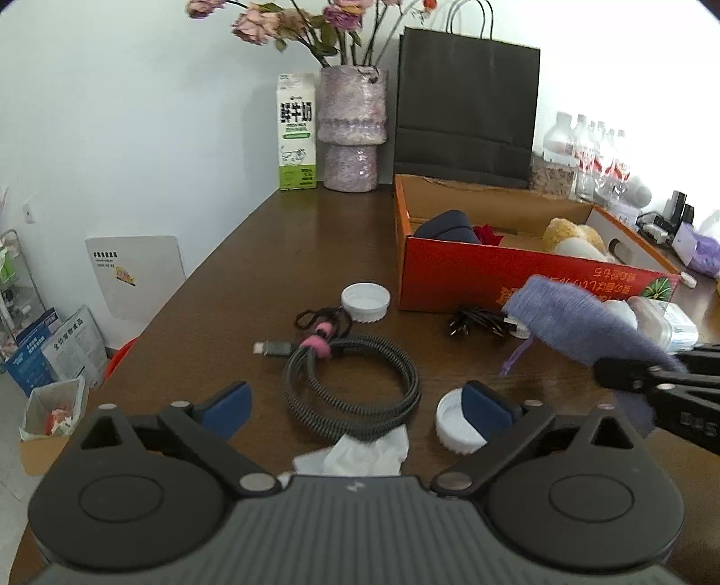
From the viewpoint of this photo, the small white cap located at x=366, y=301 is 28.5 centimeters away.
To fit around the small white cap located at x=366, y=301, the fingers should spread 4.1 centimeters.
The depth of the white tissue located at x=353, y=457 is 16.7 centimeters.
